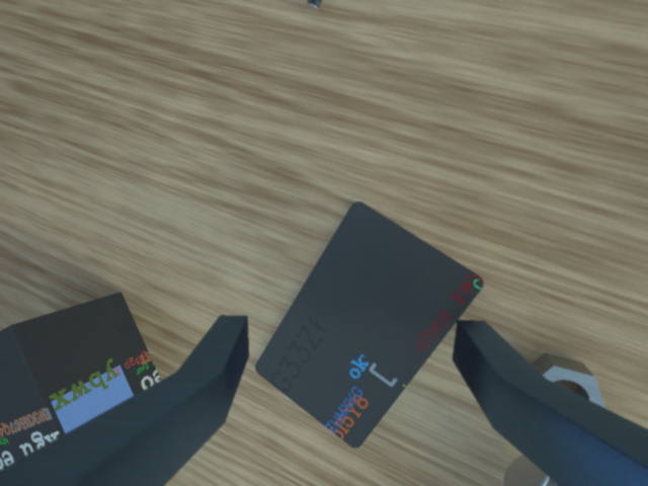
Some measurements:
Does the box at pixel (x=68, y=372) fall at a range of less than 73 mm from the camera? Write 1 for yes and 0 for no. Answer: 0
The spot at (x=303, y=414): less than 360 mm from camera? Write 1 for yes and 0 for no. Answer: 1
is the spot at (x=518, y=252) nearer to camera compared to the spot at (x=318, y=434)
Write 1 for yes and 0 for no. Answer: 1
The card at pixel (x=365, y=323) — depth? Answer in a sentence. Answer: The z-distance from the camera to the card at pixel (x=365, y=323) is 136 mm.
From the spot at (x=318, y=434), how far is the spot at (x=21, y=318)? Answer in a sentence. Answer: The distance from the spot at (x=318, y=434) to the spot at (x=21, y=318) is 175 mm.
What's the z-distance of the spot at (x=103, y=208) from the camera? Answer in a sentence. Answer: From the viewpoint of this photo, the spot at (x=103, y=208) is 169 mm away.
Less than 200 mm between the lens and the spot at (x=467, y=276)? Write 1 for yes and 0 for no. Answer: 1
